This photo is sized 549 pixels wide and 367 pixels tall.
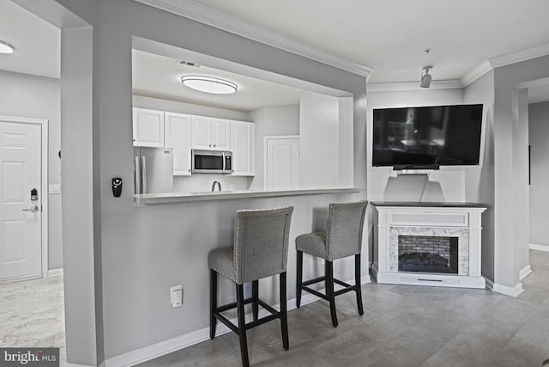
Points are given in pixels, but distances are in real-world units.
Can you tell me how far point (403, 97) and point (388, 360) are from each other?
3.32m

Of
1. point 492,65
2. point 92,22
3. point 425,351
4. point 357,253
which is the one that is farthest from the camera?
point 492,65

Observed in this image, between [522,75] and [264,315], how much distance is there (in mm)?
3557

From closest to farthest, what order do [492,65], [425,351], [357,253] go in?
[425,351], [357,253], [492,65]

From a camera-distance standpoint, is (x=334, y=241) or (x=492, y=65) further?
(x=492, y=65)

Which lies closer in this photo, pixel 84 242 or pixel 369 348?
pixel 84 242

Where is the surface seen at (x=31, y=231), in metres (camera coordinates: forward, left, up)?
(3.82, 3.04, -0.60)

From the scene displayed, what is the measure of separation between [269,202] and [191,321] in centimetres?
115

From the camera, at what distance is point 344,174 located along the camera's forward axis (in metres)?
3.57

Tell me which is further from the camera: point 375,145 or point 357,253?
point 375,145

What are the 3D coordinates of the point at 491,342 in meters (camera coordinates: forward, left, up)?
(2.35, -1.67, -1.22)

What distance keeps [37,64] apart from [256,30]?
2.65 metres

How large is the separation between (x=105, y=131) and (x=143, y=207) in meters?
0.55

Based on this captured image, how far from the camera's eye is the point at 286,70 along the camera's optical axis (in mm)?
2881

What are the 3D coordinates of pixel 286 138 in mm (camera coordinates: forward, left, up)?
(5391, -219, 787)

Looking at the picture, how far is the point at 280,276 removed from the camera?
2.30 metres

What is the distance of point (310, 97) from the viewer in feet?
13.6

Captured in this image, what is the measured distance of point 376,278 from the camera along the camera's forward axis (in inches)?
149

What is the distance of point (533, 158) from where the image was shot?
506 cm

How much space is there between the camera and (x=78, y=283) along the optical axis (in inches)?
74.7

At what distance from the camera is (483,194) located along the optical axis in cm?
362

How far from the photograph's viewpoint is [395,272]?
3.66 metres

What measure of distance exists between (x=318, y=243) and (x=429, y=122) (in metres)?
2.08
